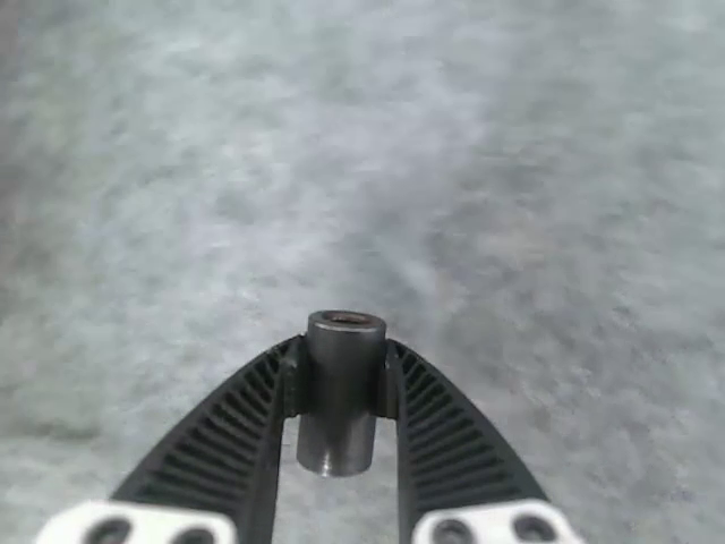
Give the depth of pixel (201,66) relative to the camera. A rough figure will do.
Around 16 cm.
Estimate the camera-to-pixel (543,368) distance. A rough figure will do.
Around 15 cm.
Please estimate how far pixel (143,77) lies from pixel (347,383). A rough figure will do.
Around 12 cm.
